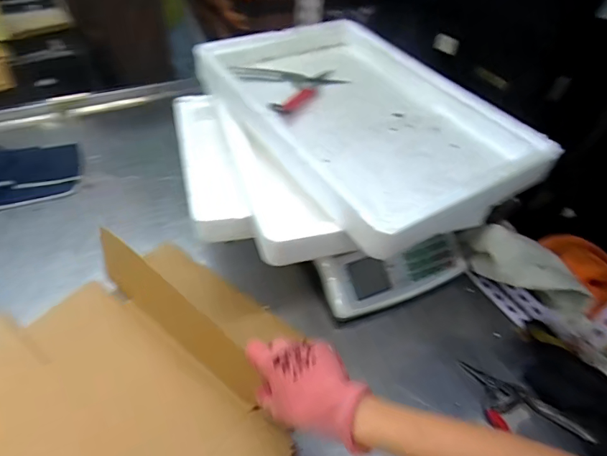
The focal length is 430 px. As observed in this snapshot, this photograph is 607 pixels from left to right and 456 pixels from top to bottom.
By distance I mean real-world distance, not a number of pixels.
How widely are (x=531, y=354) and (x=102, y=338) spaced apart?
0.559m

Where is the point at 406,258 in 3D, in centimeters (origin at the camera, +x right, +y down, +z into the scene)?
(15.2, 4.5, 62.6)

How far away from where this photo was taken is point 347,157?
53.7cm

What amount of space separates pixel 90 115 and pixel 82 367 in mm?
590

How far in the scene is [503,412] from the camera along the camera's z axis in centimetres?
52.5

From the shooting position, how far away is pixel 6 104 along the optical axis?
35.51 inches

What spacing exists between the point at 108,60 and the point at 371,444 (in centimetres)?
104.4

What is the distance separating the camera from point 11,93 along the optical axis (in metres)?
0.906

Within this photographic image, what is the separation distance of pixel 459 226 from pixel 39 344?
53.5 centimetres

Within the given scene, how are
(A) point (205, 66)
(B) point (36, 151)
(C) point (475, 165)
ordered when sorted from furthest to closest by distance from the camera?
(B) point (36, 151) → (A) point (205, 66) → (C) point (475, 165)

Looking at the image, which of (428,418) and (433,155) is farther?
(433,155)

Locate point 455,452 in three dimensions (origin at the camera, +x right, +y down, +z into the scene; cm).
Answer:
(11.4, 16.9, 32.2)

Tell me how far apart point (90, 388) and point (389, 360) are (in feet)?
1.215

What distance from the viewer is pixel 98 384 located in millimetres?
503

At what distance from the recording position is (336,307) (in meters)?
0.592

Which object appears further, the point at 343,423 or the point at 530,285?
the point at 530,285

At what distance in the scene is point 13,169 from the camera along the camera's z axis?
731 mm

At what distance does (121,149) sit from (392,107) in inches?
20.16

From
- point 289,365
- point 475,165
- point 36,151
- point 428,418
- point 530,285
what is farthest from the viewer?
point 36,151

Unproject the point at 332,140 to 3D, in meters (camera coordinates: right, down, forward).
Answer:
(0.038, -0.114, 0.557)

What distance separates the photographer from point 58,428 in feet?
1.531

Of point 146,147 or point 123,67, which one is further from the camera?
point 123,67

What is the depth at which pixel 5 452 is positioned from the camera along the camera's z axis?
44.2 cm
